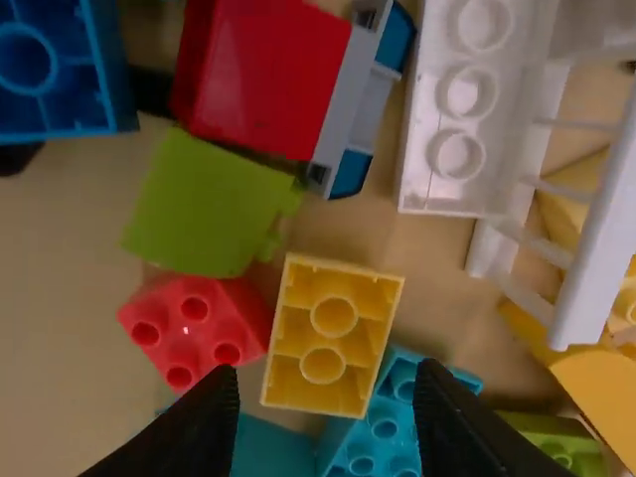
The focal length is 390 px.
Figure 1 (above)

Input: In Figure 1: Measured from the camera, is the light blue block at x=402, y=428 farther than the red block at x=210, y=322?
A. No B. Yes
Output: B.
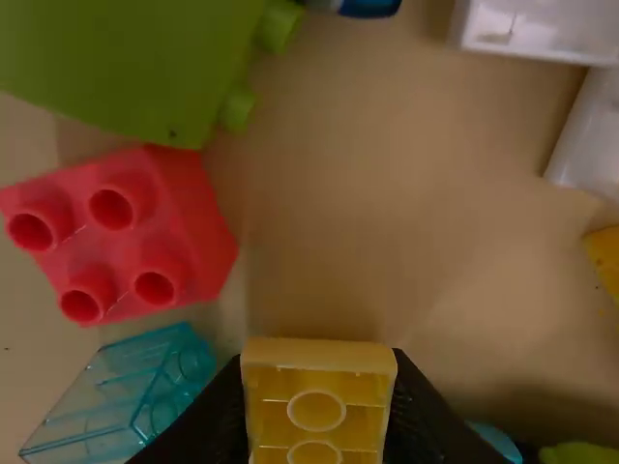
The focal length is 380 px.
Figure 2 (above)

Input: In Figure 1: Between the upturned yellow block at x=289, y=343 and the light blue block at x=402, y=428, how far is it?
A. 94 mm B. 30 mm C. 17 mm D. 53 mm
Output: D.
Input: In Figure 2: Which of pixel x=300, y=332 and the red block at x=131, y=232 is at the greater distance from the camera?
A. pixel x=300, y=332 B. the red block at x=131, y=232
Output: A.
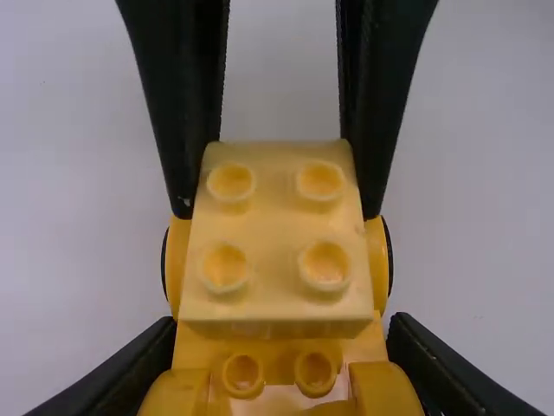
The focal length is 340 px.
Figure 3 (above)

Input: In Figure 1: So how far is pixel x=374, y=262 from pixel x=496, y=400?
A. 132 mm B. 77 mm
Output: B.
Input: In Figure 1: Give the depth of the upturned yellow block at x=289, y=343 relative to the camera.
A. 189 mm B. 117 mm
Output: B.
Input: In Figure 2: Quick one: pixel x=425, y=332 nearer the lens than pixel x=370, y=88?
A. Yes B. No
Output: B.
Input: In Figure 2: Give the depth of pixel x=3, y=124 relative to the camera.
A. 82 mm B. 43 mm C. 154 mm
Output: A.
